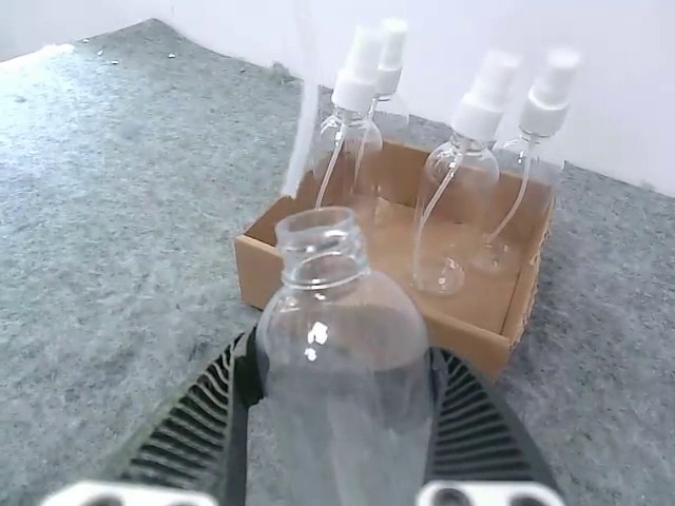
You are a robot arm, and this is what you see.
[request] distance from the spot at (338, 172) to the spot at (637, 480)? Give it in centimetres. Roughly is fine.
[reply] Approx. 23 cm
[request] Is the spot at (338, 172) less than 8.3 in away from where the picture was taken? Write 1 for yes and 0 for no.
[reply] 0
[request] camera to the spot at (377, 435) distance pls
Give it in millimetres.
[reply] Approx. 117 mm
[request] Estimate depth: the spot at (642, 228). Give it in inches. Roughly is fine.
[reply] Approx. 15 in
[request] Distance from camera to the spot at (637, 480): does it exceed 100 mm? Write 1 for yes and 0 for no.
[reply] 1
